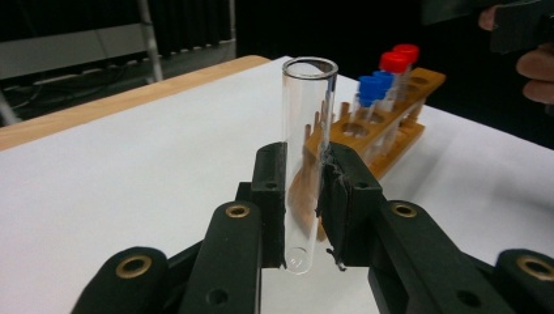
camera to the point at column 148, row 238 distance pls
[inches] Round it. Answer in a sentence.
The camera sees the point at column 148, row 238 at a depth of 9 in.
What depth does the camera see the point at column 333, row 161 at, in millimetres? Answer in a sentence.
The camera is separated from the point at column 333, row 161 by 89 mm.
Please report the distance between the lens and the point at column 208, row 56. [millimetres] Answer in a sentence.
From the viewpoint of this photo, the point at column 208, row 56 is 2332 mm away.
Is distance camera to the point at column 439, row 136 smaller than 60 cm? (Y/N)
Y
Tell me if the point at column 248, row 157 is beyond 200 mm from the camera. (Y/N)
Y
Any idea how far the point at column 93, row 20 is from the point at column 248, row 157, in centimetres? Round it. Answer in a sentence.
A string stretched from the point at column 93, row 20 to the point at column 248, row 157 would measure 187 cm.
